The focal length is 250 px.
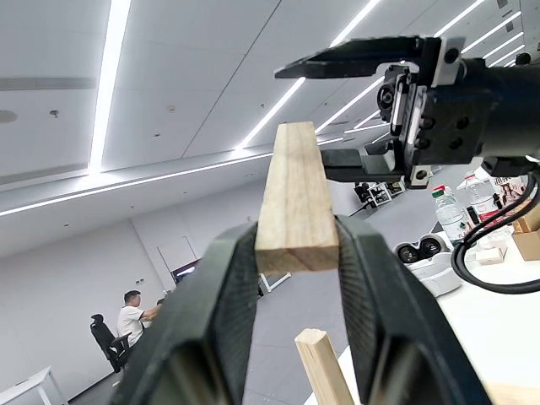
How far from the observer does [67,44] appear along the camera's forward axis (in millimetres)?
1753

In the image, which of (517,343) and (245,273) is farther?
(517,343)

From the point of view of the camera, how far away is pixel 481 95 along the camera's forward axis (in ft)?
0.49

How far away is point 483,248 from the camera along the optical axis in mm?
738

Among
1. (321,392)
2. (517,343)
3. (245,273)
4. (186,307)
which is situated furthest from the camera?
(517,343)

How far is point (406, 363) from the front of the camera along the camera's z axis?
0.164 ft

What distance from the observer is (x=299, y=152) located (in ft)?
0.48

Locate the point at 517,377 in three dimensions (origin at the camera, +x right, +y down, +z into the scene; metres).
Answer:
(0.330, 0.231, 0.353)

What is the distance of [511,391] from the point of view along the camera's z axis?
0.33 meters

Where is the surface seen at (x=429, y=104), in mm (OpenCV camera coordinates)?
(86, -67, 154)

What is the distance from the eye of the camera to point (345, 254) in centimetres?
8.0

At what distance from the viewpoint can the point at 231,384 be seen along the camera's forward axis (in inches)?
2.44

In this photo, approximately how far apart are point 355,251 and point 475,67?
0.557 ft

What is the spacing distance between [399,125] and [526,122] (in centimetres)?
7.5

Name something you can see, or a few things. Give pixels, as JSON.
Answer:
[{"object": "office chair", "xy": [99, 333]}, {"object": "white panelled ceiling", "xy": [194, 76]}]

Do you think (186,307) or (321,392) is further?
(321,392)

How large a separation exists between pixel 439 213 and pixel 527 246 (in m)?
0.24

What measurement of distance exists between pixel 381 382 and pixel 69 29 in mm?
2529
